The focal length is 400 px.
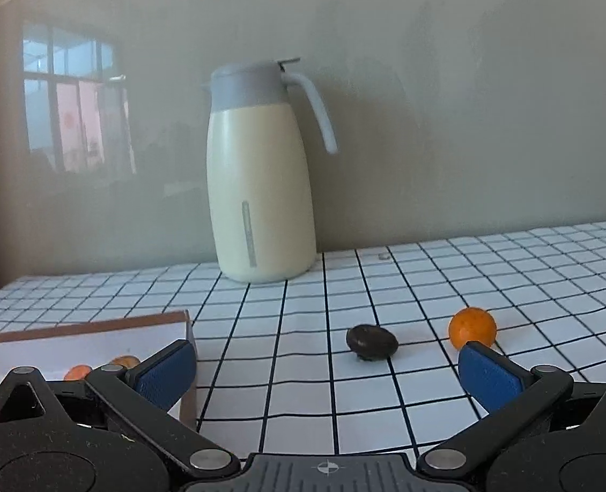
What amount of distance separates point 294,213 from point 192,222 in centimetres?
19.5

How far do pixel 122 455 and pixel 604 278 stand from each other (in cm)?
49.7

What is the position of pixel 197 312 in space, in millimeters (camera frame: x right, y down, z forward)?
(-118, 74, 433)

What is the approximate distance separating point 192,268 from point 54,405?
0.515 meters

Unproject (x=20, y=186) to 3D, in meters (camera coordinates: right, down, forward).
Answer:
(-0.516, -0.108, 0.593)

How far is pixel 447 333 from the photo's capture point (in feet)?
1.090

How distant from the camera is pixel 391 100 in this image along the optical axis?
1.789 ft

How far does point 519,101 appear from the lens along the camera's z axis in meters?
0.534

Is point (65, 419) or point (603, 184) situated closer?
point (65, 419)

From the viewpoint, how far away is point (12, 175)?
588mm

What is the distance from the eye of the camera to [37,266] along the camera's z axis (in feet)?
2.066

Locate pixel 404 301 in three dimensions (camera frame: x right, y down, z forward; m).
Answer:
(0.105, 0.058, 0.406)

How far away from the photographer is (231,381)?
304mm

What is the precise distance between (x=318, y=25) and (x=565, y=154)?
447mm

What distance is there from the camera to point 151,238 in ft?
2.002

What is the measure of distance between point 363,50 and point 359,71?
3.4 cm

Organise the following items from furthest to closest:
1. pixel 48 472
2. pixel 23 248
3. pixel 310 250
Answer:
pixel 23 248, pixel 310 250, pixel 48 472

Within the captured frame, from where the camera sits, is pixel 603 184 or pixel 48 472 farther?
pixel 603 184

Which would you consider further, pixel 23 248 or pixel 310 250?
pixel 23 248

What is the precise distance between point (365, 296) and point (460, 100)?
1.113ft

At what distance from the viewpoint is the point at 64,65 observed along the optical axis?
539mm

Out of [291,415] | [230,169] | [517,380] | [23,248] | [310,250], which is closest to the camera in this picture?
[517,380]

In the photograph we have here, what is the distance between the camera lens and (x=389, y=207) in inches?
23.10
